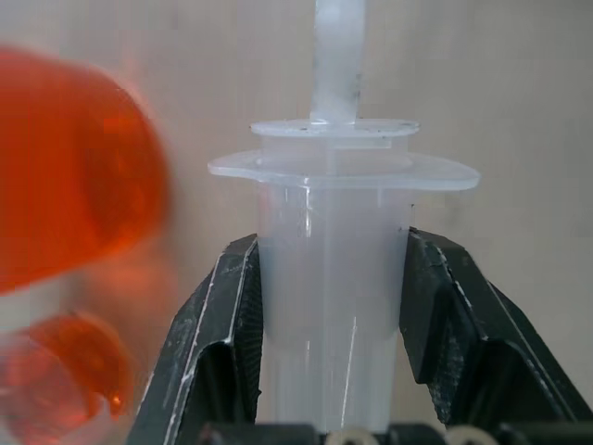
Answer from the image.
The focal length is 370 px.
### how far is it point (328, 66) to the syringe at (331, 278)
Use m. Digits only.
0.044

### Distance of point (70, 325) from the lens? Use m. Digits only.
0.154

### Which is farther away in this picture, the syringe at (331, 278) or point (149, 88)?
point (149, 88)

